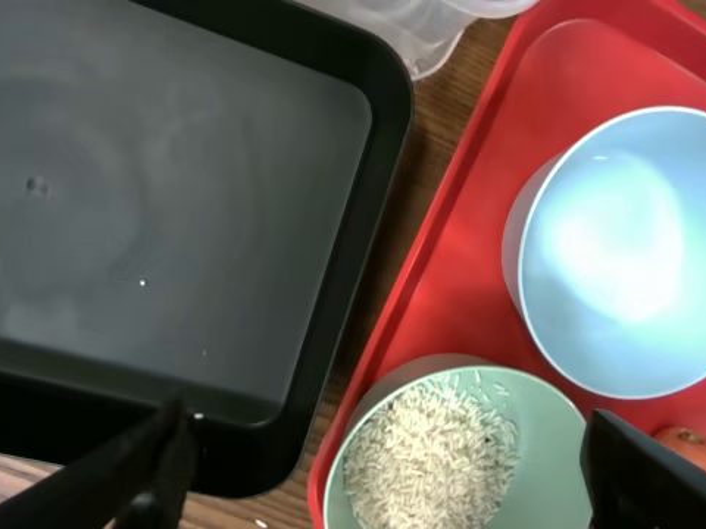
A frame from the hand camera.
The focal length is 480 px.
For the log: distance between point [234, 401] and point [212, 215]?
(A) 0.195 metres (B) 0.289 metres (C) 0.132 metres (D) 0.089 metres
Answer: (D)
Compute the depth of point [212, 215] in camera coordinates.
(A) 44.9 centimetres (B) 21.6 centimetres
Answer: (B)
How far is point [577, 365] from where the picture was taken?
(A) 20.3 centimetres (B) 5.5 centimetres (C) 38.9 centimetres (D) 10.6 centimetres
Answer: (A)
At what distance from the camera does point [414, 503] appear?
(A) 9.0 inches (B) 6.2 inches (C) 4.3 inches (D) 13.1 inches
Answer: (A)
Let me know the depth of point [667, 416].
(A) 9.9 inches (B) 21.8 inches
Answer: (A)
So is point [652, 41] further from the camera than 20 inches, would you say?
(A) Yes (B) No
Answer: (B)
